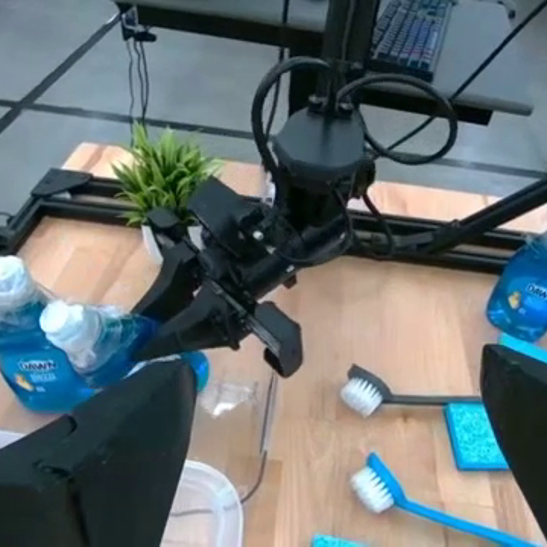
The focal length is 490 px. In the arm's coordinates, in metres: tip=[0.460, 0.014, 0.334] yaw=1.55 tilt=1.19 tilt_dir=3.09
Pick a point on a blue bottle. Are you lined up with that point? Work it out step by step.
Blue bottle: pixel (99, 335)
Spot straight below the gripper: below the image
Offset right in the image ≈ -0.120 m
Offset up in the image ≈ 0.147 m
Image right, in the arm's axes = (cos(yaw), sin(yaw)) = (cos(1.55), sin(1.55)) = (0.021, 1.000)
Image up, in the arm's axes = (-sin(yaw), cos(yaw)) = (-1.000, 0.021)
Move = offset right × image right + offset up × image up = -0.120 × (0.021, 1.000) + 0.147 × (-1.000, 0.021) = (-0.150, -0.117) m
Goal = tip + move = (0.460, 0.014) + (-0.150, -0.117) = (0.310, -0.103) m
Distance to move = √((-0.150)² + (-0.117)²) = 0.190 m
Lined up (within 0.02 m)? 0.190 ≥ 0.02, so no
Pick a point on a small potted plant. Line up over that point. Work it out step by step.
Small potted plant: pixel (164, 173)
Spot straight below the gripper: below the image
Offset right in the image ≈ -0.125 m
Offset up in the image ≈ 0.389 m
Image right, in the arm's axes = (cos(yaw), sin(yaw)) = (cos(1.55), sin(1.55)) = (0.021, 1.000)
Image up, in the arm's axes = (-sin(yaw), cos(yaw)) = (-1.000, 0.021)
Move = offset right × image right + offset up × image up = -0.125 × (0.021, 1.000) + 0.389 × (-1.000, 0.021) = (-0.392, -0.117) m
Goal = tip + move = (0.460, 0.014) + (-0.392, -0.117) = (0.068, -0.103) m
Distance to move = √((-0.392)² + (-0.117)²) = 0.409 m
Already lined up (within 0.02 m)? 0.409 ≥ 0.02, so no
